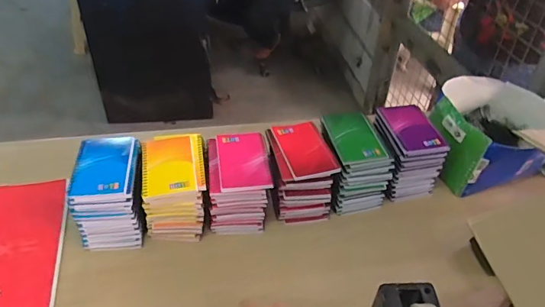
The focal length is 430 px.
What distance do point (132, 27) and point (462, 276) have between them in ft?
7.347

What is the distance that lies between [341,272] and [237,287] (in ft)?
0.633

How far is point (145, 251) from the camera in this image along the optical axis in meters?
0.725

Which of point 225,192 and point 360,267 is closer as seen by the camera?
point 225,192

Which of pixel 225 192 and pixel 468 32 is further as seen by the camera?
pixel 468 32

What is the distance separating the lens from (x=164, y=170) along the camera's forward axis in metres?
0.687

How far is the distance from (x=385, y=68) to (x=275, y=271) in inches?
74.68

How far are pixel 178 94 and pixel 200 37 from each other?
374 mm

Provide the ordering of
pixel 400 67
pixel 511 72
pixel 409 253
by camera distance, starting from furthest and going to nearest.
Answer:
pixel 400 67, pixel 511 72, pixel 409 253

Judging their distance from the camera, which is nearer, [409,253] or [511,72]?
[409,253]

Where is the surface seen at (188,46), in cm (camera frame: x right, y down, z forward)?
(-50.0, -64.1, 256.4)

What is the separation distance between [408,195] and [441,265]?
163 millimetres

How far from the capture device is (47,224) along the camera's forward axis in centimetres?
73.6

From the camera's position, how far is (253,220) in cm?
75.8

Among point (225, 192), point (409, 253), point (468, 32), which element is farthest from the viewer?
point (468, 32)

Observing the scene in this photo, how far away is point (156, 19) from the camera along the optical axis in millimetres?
2453

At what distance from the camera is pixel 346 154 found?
2.447 ft

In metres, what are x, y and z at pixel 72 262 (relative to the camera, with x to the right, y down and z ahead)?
(-0.322, 0.175, 0.690)

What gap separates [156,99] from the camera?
8.659 feet

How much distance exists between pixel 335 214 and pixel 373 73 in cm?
192.7

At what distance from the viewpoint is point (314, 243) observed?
2.618 ft

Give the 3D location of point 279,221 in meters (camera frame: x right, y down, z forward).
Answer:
(0.013, 0.125, 0.795)

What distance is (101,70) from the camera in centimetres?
248.5
